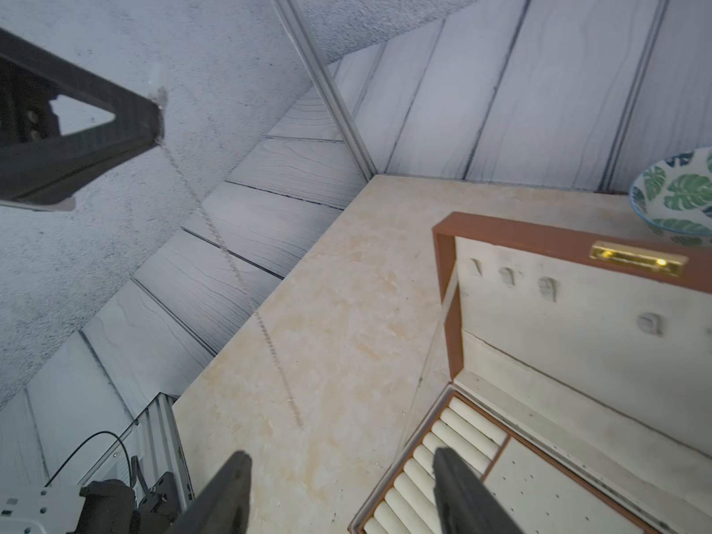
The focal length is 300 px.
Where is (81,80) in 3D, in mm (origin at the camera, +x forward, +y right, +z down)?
(126, -118, -75)

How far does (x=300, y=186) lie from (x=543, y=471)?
662 mm

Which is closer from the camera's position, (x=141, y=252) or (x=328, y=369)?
(x=328, y=369)

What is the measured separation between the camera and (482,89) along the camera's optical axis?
1.649 ft

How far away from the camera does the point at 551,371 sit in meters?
0.235

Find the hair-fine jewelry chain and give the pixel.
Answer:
[236,272]

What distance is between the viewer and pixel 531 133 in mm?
482

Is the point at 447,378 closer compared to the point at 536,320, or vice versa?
the point at 536,320

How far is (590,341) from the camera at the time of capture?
7.78 inches

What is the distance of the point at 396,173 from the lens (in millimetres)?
749

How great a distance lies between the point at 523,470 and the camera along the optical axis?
24.1 cm

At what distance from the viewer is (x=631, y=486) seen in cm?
21.3

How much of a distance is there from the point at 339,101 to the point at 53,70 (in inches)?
25.99

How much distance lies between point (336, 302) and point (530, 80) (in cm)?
42.8

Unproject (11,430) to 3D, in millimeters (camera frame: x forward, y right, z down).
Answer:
(490, -628, 276)

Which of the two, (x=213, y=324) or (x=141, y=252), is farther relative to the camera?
(x=213, y=324)

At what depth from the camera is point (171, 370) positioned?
640mm

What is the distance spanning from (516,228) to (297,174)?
0.602 meters
